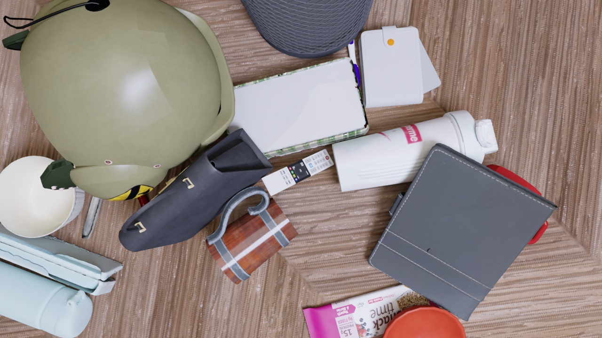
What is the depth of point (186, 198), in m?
0.50
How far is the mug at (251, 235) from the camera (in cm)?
60.7
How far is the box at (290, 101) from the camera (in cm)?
63.5
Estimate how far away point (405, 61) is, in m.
0.63
